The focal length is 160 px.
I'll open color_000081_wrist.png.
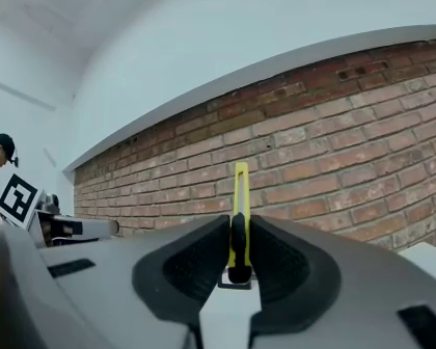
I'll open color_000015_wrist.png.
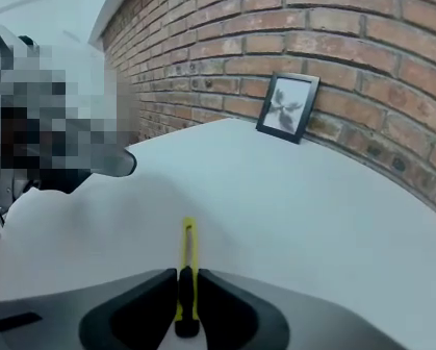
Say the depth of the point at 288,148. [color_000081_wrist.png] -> roughly 46.5 cm
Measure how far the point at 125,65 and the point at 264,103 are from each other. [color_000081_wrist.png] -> roughly 96.3 cm
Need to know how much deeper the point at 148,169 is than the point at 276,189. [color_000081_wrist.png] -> roughly 30.9 cm
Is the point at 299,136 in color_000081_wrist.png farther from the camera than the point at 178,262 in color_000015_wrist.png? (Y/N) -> Y
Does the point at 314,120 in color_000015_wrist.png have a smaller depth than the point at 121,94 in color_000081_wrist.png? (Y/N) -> Y
